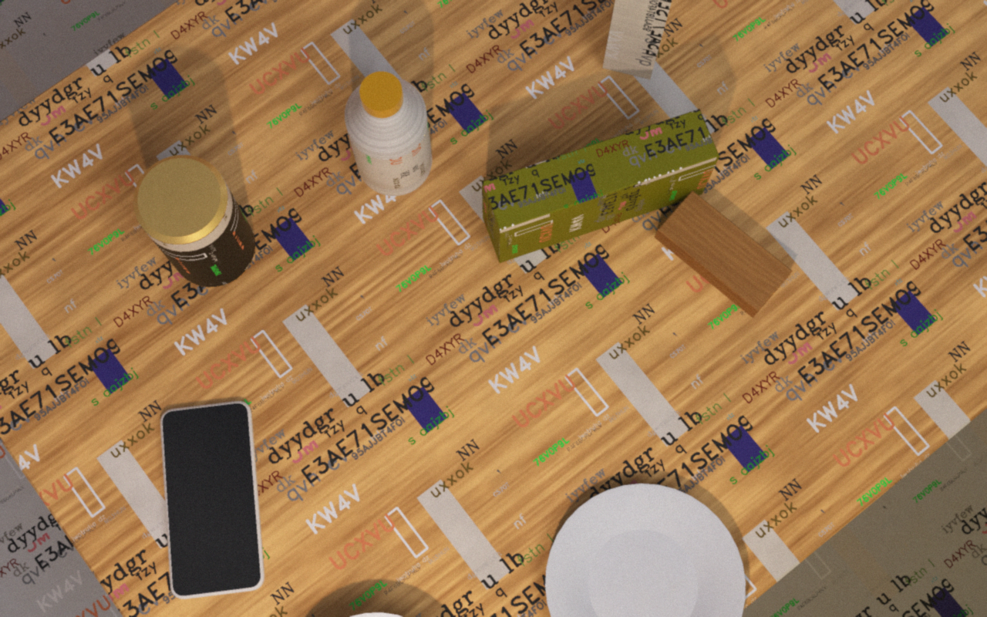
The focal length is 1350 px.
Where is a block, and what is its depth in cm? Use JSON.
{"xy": [722, 254], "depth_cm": 103.4}
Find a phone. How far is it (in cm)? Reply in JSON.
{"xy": [211, 500], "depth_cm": 100.1}
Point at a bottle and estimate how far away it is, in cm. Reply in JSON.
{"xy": [389, 134], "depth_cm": 96.6}
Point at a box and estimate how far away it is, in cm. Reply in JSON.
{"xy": [597, 185], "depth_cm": 98.0}
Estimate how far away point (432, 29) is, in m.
1.104
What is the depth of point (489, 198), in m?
0.977
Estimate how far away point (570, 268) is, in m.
1.054
